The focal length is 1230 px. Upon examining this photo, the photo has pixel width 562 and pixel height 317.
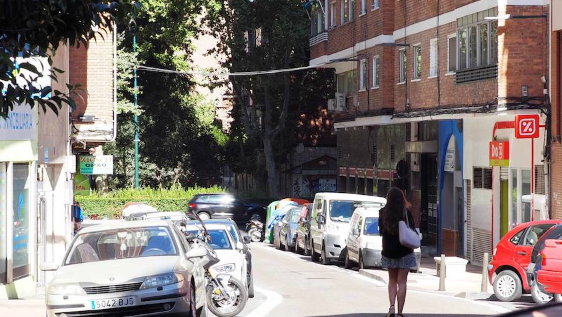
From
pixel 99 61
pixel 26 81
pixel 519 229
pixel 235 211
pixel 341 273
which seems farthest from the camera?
pixel 235 211

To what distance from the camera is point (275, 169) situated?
75.9 metres

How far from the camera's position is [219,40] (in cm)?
6980

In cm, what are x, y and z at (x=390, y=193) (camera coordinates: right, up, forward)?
(137, -44, 1544)

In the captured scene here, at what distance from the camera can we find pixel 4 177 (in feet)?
84.8

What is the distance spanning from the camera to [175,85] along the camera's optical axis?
238ft

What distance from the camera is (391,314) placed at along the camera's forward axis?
51.8ft

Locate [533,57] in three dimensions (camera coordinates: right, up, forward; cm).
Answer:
(686, 274, 3347)

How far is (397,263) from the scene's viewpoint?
1517cm

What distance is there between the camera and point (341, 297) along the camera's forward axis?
23.4m

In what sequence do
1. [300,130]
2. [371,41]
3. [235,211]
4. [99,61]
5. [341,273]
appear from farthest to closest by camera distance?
[300,130] > [235,211] > [371,41] > [99,61] > [341,273]

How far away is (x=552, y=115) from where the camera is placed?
32428 mm

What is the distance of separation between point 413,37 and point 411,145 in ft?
14.0

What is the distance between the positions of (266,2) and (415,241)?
5333 cm

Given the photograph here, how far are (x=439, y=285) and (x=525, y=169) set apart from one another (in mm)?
7490

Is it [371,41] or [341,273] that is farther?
[371,41]

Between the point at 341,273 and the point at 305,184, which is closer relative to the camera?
the point at 341,273

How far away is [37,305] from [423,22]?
21962 mm

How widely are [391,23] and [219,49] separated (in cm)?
2387

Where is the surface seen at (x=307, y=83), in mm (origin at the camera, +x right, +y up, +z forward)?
(1536, 4445, 72732)

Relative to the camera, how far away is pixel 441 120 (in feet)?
135

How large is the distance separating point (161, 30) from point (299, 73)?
37.6 ft

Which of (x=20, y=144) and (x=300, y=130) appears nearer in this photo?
(x=20, y=144)
